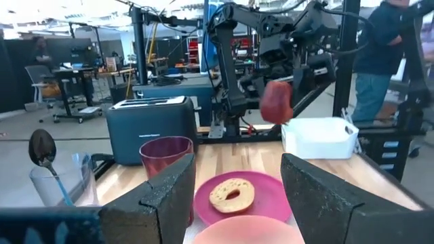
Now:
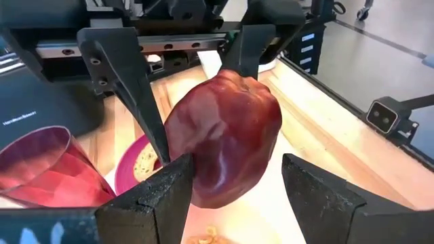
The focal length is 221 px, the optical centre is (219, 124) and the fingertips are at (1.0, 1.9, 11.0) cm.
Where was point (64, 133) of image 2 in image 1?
[186, 141]
